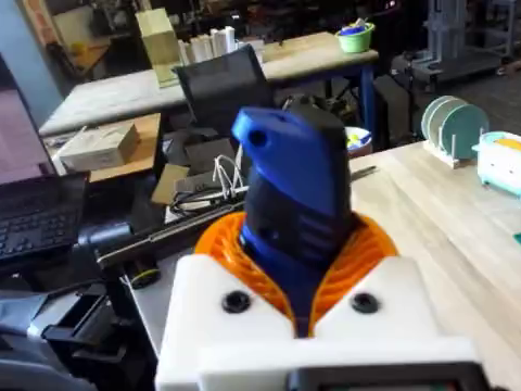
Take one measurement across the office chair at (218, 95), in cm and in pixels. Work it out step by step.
Physical span ≈ 41.7 cm
Edges: (189, 106), (265, 78)
Span in pixels = sqrt((265 - 189)^2 + (106 - 78)^2) = 81 px
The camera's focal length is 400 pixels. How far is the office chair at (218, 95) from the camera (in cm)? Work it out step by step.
Depth = focal length * physical span / span in pixels = 400 * 41.7 / 81 = 205.9 cm
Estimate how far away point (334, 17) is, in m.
4.361
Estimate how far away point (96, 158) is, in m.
1.373
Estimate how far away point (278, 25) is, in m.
4.387
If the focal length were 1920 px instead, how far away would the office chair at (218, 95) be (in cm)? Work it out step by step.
Depth = focal length * physical span / span in pixels = 1920 * 41.7 / 81 = 988.4 cm
